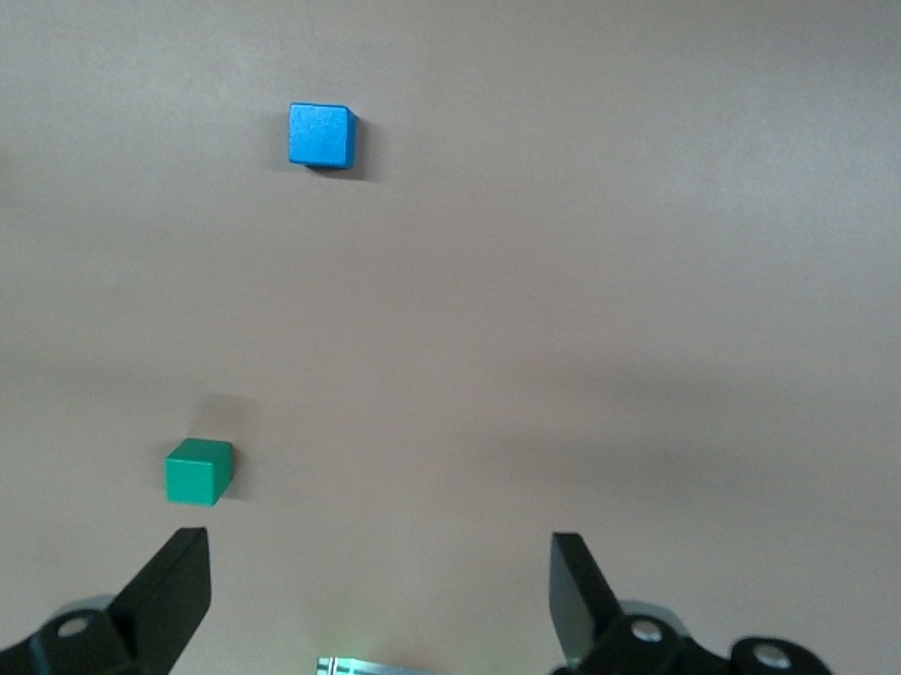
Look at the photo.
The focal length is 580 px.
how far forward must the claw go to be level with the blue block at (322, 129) The approach depth from the fingertips to the blue block at (322, 129) is about 0.352 m.
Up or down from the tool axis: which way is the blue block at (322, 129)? In the gripper frame, pointing straight at the blue block at (322, 129) requires the gripper to move up.
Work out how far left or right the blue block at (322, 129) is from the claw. The left-right offset of the blue block at (322, 129) with respect to the end effector is 0.072 m left.
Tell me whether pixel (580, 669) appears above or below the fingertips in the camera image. Pixel (580, 669) appears below the fingertips in the camera image.
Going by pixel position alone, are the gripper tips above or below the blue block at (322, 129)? The gripper tips appear below the blue block at (322, 129) in the picture.
